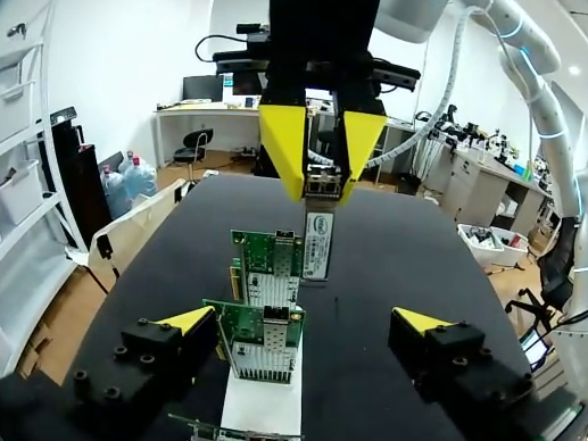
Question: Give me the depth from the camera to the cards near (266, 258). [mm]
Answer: Approximately 215 mm

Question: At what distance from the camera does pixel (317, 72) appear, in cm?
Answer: Approximately 15.7 cm

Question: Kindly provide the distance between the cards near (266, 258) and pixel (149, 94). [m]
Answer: Approximately 2.746 m

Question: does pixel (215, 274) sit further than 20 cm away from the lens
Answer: Yes

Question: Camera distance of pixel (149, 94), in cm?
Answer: Approximately 199.2 cm

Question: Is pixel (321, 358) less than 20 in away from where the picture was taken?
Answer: Yes

